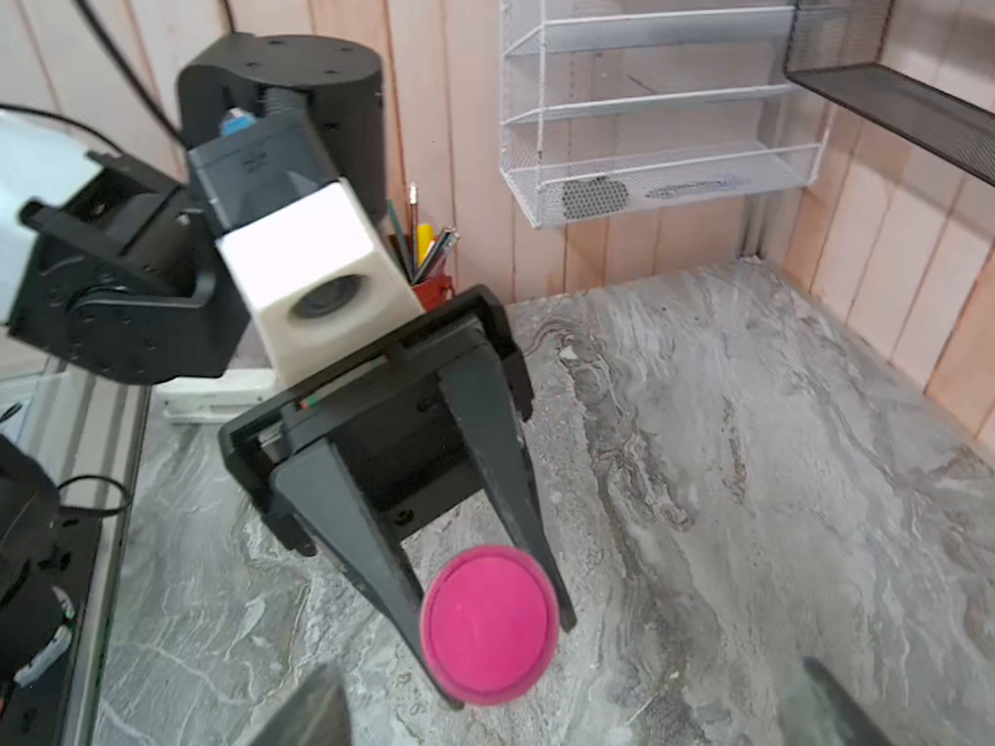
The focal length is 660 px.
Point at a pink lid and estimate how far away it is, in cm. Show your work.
Position in the image: (488, 616)
Opposite edges: (422, 631), (557, 618)
Apparent size = √((557 − 422)² + (631 − 618)²) = 136 px
True size ≈ 3.2 cm
Depth = focal length × true size ÷ apparent size = 660 × 3.2 ÷ 136 = 15.5 cm
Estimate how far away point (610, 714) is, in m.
0.42
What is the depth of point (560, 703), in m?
0.42
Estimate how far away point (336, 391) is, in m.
0.22
